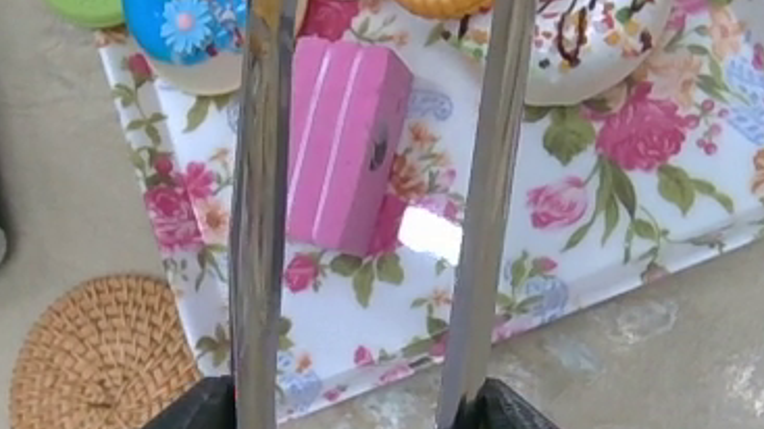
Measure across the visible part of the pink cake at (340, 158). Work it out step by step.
Physical size ≈ 6.5 cm
Opposite edges: (329, 249), (356, 45)
Apparent size = sqrt((356 - 329)^2 + (249 - 45)^2) = 206 px
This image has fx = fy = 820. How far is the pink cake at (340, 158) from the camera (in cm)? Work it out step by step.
Depth = focal length * physical size / apparent size = 820 * 6.5 / 206 = 25.9 cm
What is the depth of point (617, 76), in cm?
24.0
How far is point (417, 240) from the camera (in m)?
0.275
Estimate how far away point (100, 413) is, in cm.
31.0
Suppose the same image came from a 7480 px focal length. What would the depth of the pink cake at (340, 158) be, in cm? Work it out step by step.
Depth = focal length * physical size / apparent size = 7480 * 6.5 / 206 = 236.0 cm
